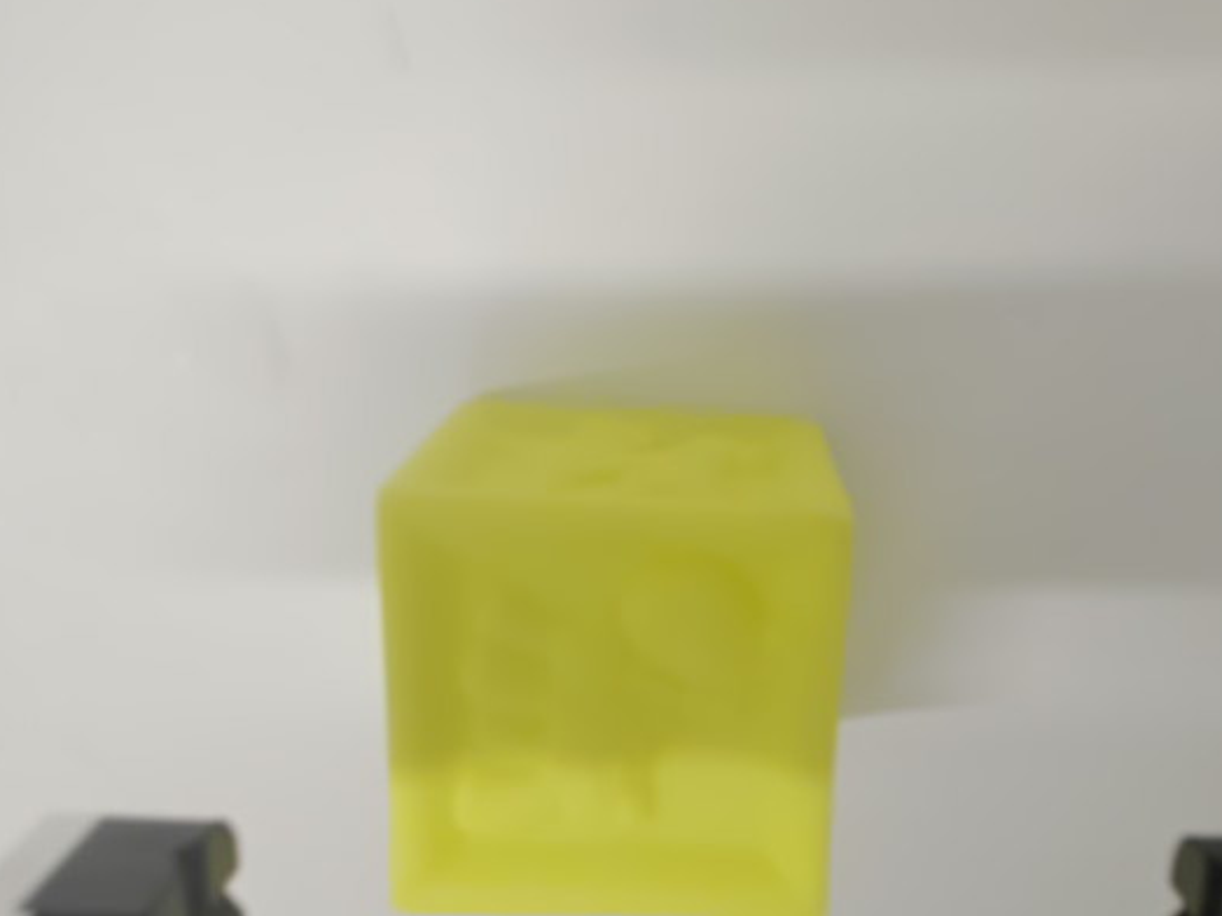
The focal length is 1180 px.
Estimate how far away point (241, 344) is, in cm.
17.7
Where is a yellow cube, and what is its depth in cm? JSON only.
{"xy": [615, 580], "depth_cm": 13.9}
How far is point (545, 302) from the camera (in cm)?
17.6
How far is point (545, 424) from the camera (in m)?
0.167
